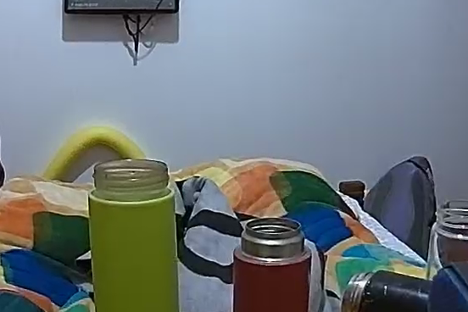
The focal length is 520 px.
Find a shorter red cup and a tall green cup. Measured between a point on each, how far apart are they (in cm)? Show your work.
Shorter red cup: at (271, 301), depth ≈ 37.7 cm
Tall green cup: at (134, 281), depth ≈ 35.1 cm
Difference in the image plane ≈ 10.2 cm
Depth difference = 37.7 − 35.1 = 2.6 cm
Straight-line distance = √(difference in the image plane² + depth difference²) = √(10.2² + 2.6²) = 10.5 cm
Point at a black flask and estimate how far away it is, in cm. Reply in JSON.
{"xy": [401, 301], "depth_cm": 41.8}
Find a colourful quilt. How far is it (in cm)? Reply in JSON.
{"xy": [265, 198], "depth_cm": 108.9}
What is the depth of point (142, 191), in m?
0.352
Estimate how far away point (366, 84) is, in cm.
206.9
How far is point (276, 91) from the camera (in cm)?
200.4
